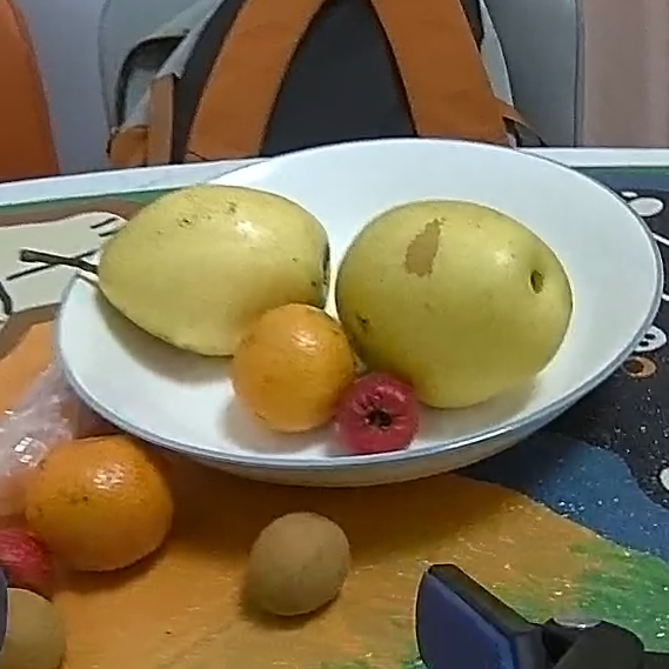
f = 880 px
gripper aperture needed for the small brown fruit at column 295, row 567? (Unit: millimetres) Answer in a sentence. The real width of the small brown fruit at column 295, row 567 is roughly 25 millimetres.
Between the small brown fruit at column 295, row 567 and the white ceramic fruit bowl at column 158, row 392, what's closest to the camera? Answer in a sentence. Of the small brown fruit at column 295, row 567 and the white ceramic fruit bowl at column 158, row 392, the lower depth value goes to the small brown fruit.
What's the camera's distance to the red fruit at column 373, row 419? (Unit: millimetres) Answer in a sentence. The red fruit at column 373, row 419 sits 248 millimetres from the camera.
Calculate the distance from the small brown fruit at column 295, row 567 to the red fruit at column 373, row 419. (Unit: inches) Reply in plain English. Straight-line distance, the small brown fruit at column 295, row 567 to the red fruit at column 373, row 419: 2.1 inches.
